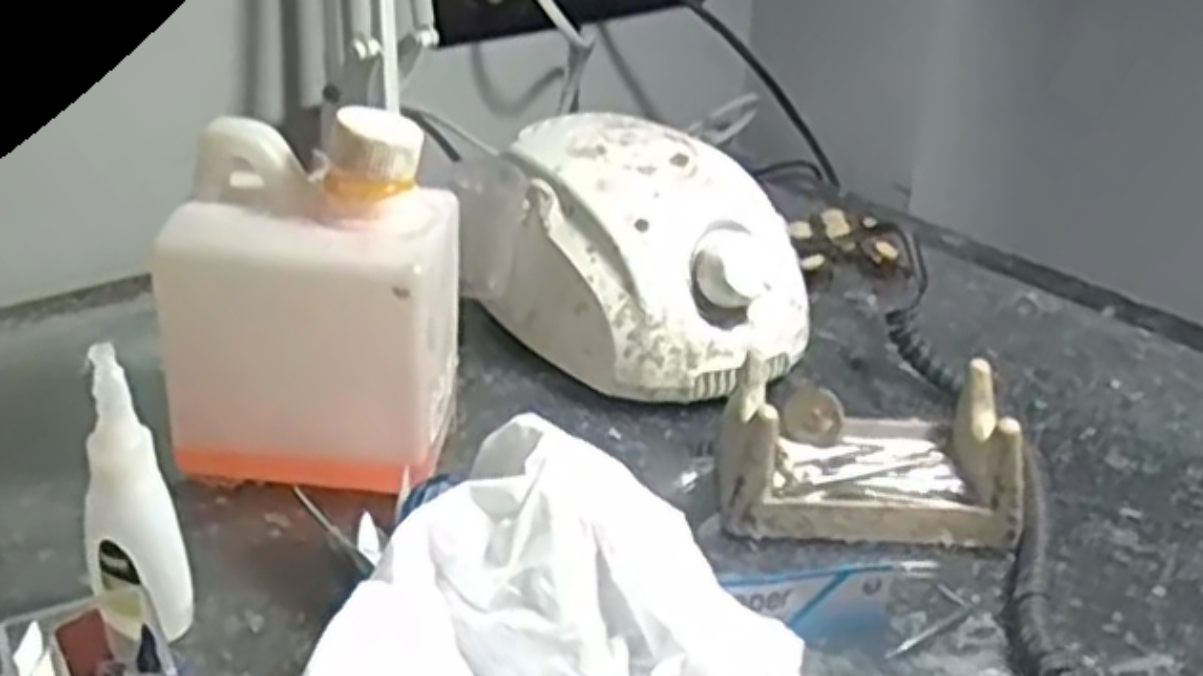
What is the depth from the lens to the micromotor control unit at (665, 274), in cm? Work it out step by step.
Edge pixels: (482, 303), (808, 303)
True span parallel to the image plane ≈ 13.7 cm
Apparent span = 808 − 482 = 326 px
Focal length ≈ 1210 px
Distance from the camera = focal length × true span / apparent span = 1210 × 13.7 / 326 = 50.8 cm
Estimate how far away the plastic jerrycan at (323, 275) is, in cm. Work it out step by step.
Edge pixels: (352, 105), (352, 490)
True span parallel to the image plane ≈ 13.1 cm
Apparent span = 490 − 105 = 385 px
Distance from the camera = focal length × true span / apparent span = 1210 × 13.1 / 385 = 41.2 cm
